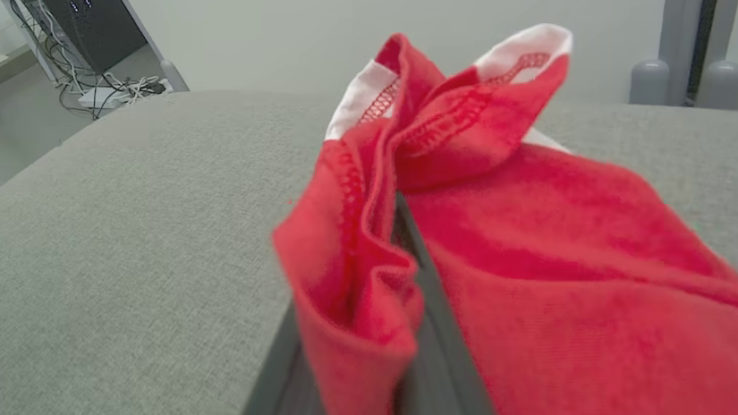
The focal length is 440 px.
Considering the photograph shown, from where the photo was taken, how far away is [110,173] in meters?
0.380

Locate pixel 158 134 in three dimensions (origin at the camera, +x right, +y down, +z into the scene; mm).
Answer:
(-204, -71, 420)

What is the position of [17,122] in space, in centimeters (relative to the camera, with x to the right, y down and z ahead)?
(-159.0, -38.2, 192.9)

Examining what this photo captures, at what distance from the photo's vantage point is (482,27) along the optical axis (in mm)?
548

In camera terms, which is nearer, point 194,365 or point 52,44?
point 194,365

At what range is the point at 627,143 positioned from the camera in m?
0.235

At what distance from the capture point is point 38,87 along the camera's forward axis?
215.2cm

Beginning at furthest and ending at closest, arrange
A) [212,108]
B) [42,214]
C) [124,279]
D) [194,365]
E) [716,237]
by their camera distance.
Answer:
1. [212,108]
2. [42,214]
3. [124,279]
4. [194,365]
5. [716,237]

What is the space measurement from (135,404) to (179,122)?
0.998 feet

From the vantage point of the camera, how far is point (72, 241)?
0.311 metres

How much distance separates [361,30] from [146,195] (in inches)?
17.48

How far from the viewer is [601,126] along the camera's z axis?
25.5 centimetres

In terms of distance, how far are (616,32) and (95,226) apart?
0.545 metres

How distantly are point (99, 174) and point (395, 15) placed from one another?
1.405 feet

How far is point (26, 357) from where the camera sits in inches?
9.42

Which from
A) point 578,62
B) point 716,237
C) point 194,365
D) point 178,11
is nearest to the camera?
point 716,237

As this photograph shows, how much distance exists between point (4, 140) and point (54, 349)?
7.170ft

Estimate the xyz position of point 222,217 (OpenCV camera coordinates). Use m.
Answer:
(-0.092, 0.006, 0.277)

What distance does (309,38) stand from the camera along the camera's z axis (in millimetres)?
721

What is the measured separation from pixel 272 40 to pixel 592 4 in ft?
1.736

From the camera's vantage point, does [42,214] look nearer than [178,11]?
Yes

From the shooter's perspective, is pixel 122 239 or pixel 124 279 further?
pixel 122 239

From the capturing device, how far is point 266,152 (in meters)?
0.329
